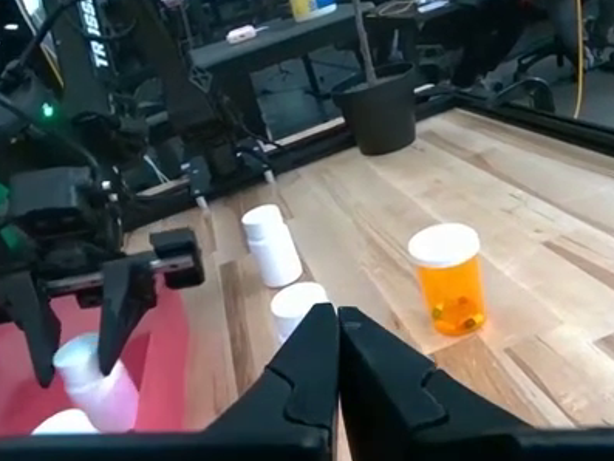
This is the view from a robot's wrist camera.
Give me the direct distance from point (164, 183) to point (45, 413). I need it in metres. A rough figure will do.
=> 0.53 m
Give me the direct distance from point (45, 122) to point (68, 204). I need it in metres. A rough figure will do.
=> 0.09 m
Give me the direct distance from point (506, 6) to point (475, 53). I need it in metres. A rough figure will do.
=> 0.31 m
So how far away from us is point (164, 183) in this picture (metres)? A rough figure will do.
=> 0.88 m
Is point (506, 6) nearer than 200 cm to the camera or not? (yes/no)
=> No
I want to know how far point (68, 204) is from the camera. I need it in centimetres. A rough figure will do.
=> 32 cm
